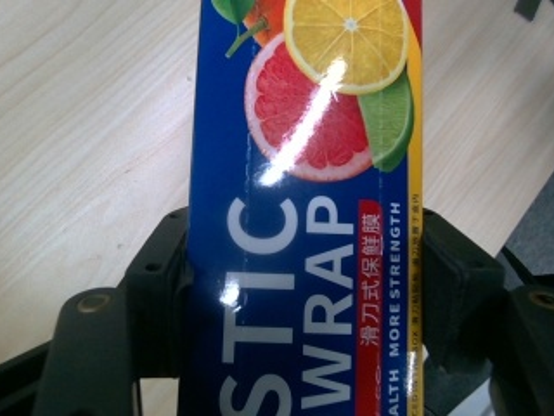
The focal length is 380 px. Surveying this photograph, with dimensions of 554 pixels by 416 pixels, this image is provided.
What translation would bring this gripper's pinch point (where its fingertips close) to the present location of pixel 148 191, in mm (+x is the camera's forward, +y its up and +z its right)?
(144, 19, -95)

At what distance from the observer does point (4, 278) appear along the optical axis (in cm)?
23.2

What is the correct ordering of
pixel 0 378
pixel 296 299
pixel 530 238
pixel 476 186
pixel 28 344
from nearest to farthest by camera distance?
pixel 0 378 < pixel 296 299 < pixel 28 344 < pixel 476 186 < pixel 530 238

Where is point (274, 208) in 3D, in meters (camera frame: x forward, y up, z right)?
(0.085, 0.000, -0.001)

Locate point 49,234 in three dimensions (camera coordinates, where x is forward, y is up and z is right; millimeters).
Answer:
(240, -18, -150)

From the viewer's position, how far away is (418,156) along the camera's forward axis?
0.089m

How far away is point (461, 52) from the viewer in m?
0.329

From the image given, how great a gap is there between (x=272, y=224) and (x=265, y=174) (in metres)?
0.012

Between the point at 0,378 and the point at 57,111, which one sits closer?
the point at 0,378

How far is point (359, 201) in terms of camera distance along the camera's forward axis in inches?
3.38

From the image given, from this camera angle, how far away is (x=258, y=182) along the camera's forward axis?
8.5 centimetres

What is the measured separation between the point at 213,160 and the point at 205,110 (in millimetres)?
12

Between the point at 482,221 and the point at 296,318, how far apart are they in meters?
0.293

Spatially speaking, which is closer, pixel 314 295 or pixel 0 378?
pixel 0 378

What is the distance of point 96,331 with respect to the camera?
60 millimetres

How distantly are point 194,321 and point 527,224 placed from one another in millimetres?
1268

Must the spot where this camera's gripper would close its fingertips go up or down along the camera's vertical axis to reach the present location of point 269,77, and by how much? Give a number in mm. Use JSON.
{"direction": "up", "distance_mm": 38}

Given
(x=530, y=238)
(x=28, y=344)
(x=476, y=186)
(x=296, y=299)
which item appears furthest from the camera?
(x=530, y=238)

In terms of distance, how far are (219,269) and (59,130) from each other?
0.221 meters

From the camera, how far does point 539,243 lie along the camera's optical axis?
111.6 centimetres

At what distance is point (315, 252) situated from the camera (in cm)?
8.4

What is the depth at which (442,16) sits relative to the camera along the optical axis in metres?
0.326

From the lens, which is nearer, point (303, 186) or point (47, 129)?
point (303, 186)

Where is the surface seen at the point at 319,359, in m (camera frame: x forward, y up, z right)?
(0.081, -0.032, 0.009)

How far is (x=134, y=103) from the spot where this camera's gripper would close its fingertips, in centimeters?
19.7

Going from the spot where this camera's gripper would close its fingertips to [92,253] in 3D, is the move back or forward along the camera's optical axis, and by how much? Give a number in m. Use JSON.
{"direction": "forward", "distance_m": 0.133}

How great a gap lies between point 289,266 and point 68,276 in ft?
0.704
